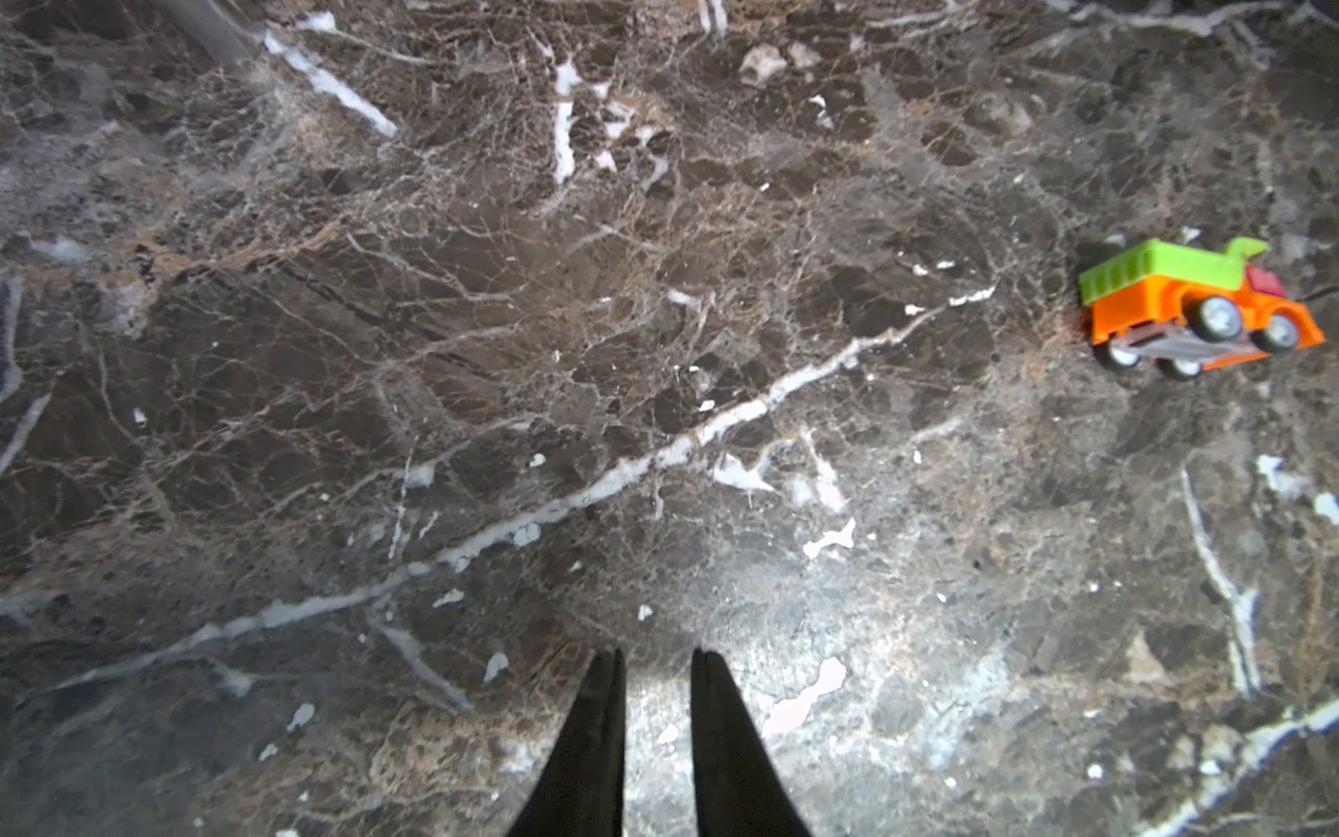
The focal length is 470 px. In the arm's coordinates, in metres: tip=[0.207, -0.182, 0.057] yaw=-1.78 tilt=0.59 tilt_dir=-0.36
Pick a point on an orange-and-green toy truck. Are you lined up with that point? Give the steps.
Orange-and-green toy truck: pixel (1188, 306)
Spot straight below the gripper: (642, 604)
Gap right in the image ≈ 0.158 m
Gap up in the image ≈ 0.081 m
Image right, in the arm's axes = (cos(yaw), sin(yaw)) = (cos(-1.78), sin(-1.78)) = (-0.208, -0.978)
Image up, in the arm's axes = (-sin(yaw), cos(yaw)) = (0.978, -0.208)
Move = gap right × image right + gap up × image up = 0.158 × (-0.208, -0.978) + 0.081 × (0.978, -0.208) = (0.046, -0.171) m
Target = tip + move = (0.207, -0.182) + (0.046, -0.171) = (0.253, -0.353) m
Length of the move = √(0.046² + (-0.171)²) = 0.177 m
Lined up (within 0.02 m)? 0.177 ≥ 0.02, so no
